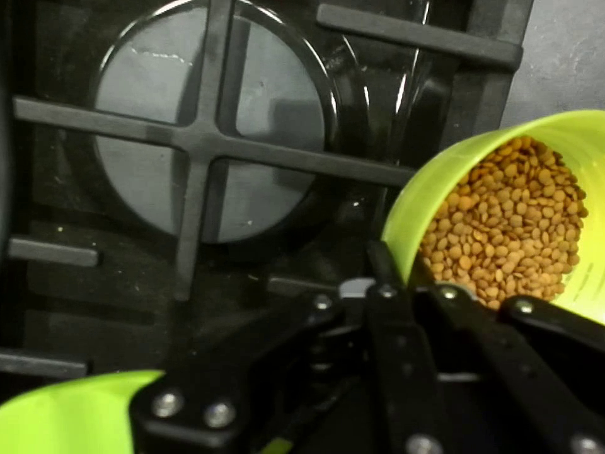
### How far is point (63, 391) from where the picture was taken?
5.2 in.

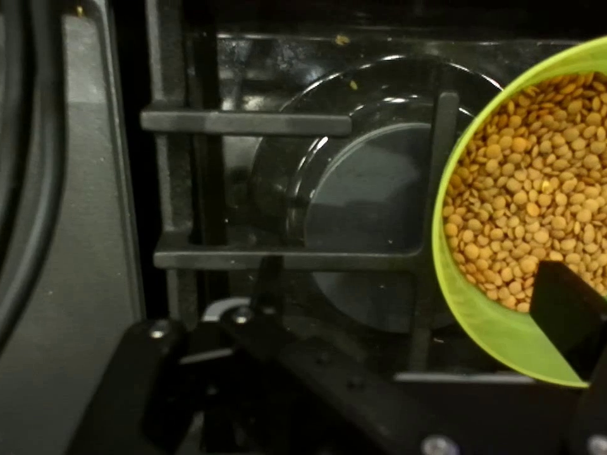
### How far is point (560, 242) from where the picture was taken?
7.2 in.

